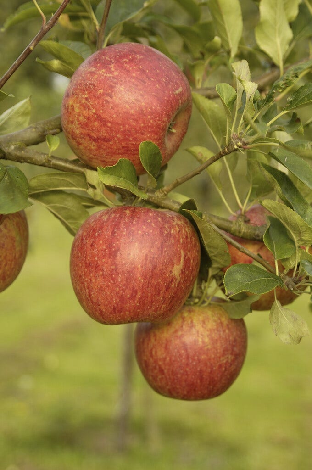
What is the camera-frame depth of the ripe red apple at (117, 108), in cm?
113.5
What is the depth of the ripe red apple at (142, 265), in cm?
114.2
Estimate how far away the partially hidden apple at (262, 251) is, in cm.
120.2
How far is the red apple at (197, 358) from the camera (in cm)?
121.0
